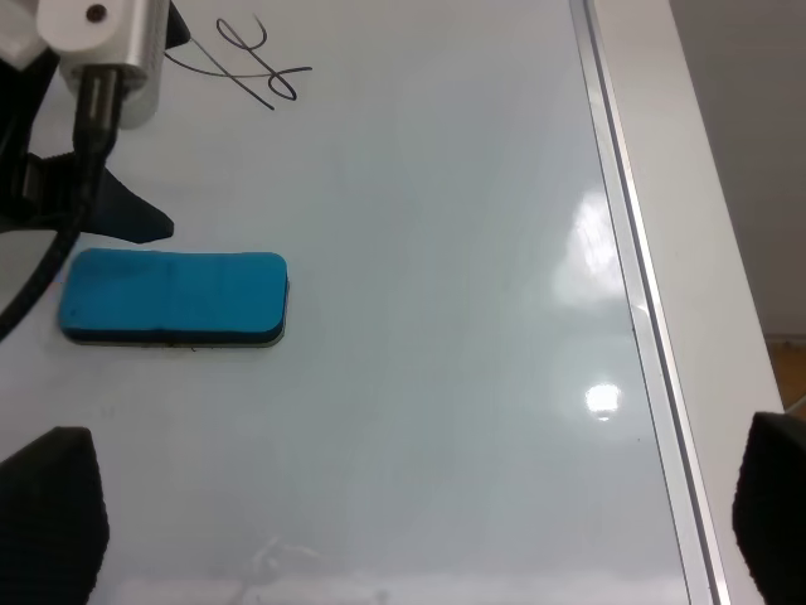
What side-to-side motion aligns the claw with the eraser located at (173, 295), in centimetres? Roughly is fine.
Left: 12 centimetres.
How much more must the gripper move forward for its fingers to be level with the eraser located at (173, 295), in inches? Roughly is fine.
10 inches.
